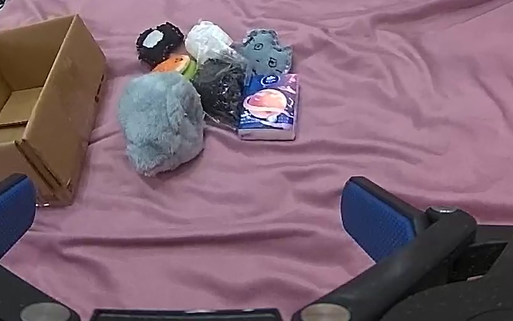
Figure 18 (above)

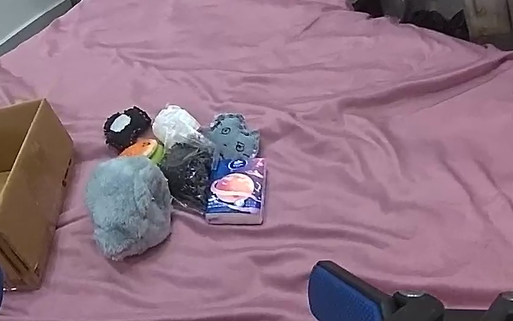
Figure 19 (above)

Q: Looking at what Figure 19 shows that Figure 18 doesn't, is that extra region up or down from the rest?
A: up
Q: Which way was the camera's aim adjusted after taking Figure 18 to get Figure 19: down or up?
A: up
